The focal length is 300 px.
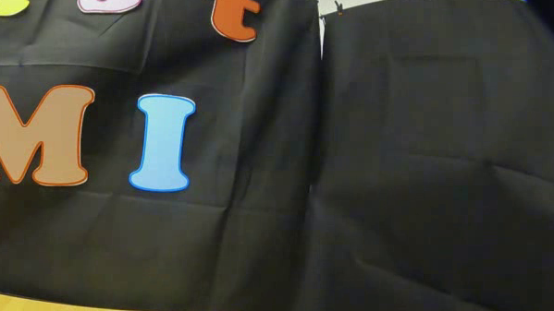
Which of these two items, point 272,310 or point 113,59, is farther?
point 272,310

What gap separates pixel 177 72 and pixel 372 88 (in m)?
0.522

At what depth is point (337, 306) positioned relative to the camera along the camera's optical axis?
0.734 m

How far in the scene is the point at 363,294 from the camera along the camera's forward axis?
27.36 inches

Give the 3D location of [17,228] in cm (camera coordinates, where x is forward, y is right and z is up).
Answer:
(52.6, -62.8, -17.1)

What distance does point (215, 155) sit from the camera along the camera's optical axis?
2.538 ft

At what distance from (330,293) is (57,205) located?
30.44 inches

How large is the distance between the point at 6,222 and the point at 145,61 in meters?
0.599

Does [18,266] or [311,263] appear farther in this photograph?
[311,263]

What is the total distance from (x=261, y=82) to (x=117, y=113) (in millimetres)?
390

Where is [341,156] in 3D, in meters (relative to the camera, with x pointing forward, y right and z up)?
(0.855, 0.183, 0.006)

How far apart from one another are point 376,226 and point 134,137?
0.647 meters

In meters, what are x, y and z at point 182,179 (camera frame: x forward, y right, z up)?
(0.734, -0.234, -0.065)

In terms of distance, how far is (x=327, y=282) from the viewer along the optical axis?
2.555ft

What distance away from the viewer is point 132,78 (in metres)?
0.697

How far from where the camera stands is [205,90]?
2.573ft

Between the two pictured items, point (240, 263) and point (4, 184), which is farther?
point (240, 263)

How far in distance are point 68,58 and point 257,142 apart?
558mm

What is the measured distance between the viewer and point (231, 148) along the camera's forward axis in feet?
2.574

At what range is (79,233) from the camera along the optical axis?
602 millimetres

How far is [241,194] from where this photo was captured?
31.72 inches
